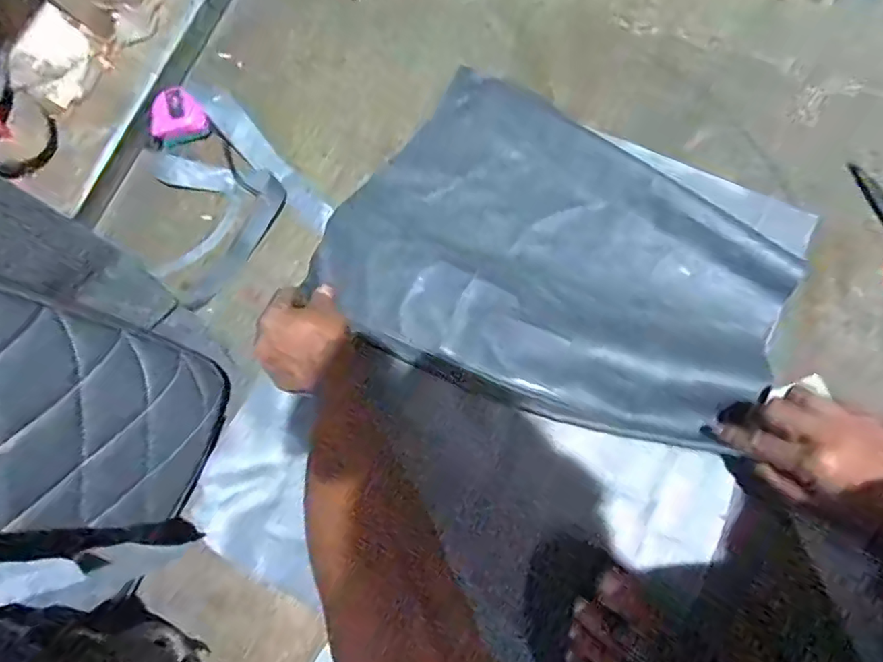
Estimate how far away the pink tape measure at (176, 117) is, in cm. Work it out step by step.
Edge pixels: (148, 120), (210, 120)
Physical size ≈ 7.0 cm
Size in the image = 210 - 148 = 62 px
Focal length ≈ 530 px
Depth = focal length · physical size / size in the image = 530 · 7.0 / 62 = 59.8 cm
